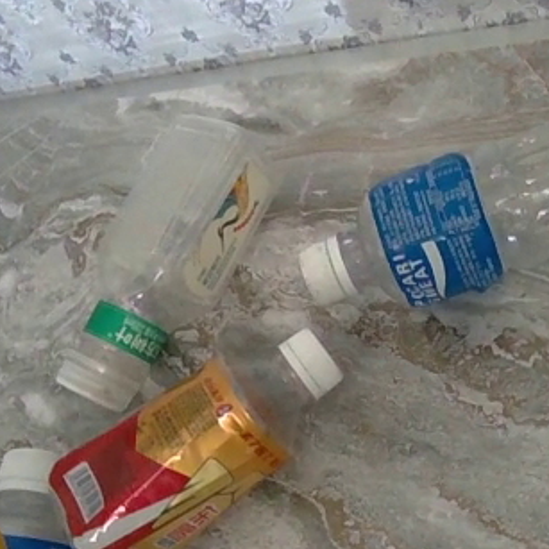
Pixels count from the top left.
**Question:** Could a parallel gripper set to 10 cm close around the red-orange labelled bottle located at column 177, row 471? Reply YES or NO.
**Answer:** YES

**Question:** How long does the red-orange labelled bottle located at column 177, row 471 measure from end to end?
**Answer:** About 13.0 cm

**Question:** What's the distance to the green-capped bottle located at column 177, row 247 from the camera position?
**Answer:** About 35.9 cm

